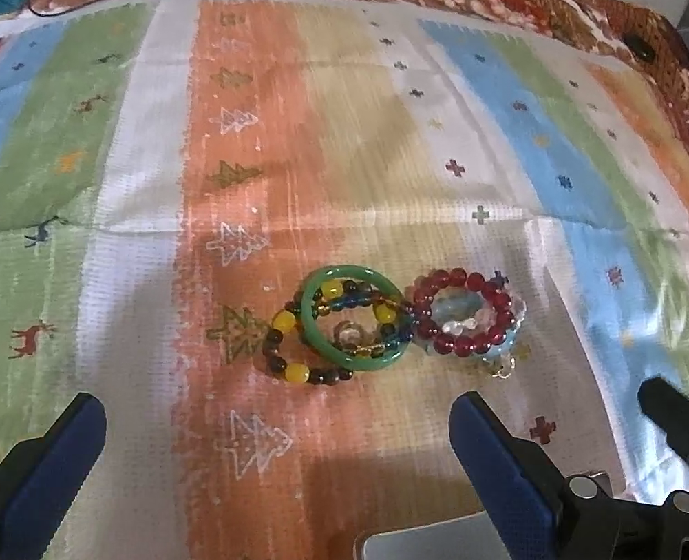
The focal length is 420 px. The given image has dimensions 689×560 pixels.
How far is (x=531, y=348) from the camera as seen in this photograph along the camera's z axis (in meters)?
0.282

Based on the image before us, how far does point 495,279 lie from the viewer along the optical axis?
1.012 ft

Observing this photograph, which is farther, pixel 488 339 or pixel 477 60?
pixel 477 60

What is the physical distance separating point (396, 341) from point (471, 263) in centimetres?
9.8

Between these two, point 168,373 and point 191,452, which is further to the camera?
point 168,373

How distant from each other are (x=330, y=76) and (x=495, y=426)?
39.7cm

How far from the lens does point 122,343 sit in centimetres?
22.4

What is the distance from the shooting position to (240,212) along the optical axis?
293mm

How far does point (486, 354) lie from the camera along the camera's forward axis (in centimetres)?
27.4

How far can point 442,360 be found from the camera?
0.268 meters

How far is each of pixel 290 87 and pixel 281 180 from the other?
0.426 ft

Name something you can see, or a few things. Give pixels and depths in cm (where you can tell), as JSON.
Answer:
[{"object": "green bangle", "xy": [354, 317]}, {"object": "yellow-and-dark bead bracelet", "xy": [297, 355]}, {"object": "striped cloth", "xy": [147, 212], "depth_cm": 27.6}, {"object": "red bead bracelet", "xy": [462, 310]}]

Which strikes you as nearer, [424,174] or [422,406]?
[422,406]

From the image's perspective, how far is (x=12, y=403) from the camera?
0.610 feet

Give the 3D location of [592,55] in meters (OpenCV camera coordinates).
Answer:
(0.519, -0.438, 0.656)

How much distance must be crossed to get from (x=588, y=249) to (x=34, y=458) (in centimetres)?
40.6

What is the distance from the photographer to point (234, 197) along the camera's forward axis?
299 millimetres

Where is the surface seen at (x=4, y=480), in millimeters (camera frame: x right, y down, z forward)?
(-66, 41, 57)
